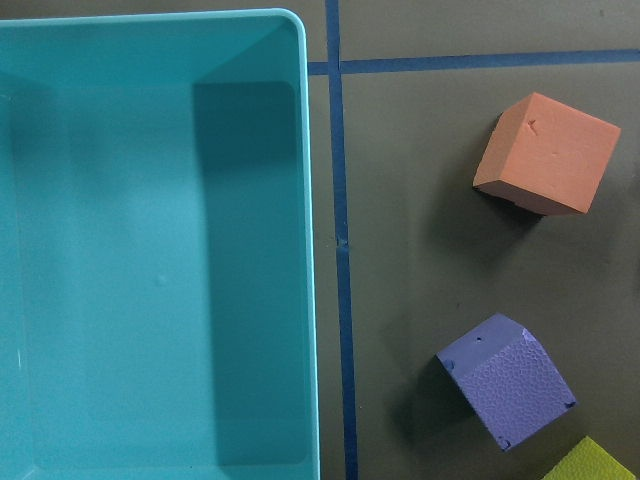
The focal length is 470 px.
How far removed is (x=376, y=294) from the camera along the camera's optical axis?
36.4cm

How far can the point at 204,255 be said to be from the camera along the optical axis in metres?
0.361

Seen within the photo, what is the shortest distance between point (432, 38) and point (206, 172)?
0.200 meters

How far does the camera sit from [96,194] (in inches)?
14.07

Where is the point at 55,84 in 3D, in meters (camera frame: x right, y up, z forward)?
(-0.197, 0.118, 0.345)

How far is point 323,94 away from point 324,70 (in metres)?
0.018

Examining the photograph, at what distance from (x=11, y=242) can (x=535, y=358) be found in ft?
1.276

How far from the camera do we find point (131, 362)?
1.197ft

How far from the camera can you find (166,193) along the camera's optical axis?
0.358 meters

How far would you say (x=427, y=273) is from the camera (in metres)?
0.363

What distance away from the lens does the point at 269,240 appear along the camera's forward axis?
360mm

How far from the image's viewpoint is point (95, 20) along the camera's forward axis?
0.253 meters

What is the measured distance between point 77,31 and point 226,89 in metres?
0.113

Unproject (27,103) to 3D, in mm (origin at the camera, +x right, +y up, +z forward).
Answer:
(-223, 106, 353)

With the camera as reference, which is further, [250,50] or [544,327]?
[544,327]

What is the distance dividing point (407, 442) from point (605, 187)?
25.3 cm

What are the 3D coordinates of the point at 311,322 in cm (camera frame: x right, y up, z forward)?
(-0.5, -4.5, 26.3)

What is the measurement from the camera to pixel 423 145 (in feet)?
1.173

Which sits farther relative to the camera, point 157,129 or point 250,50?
point 157,129

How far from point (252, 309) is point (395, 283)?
114 millimetres
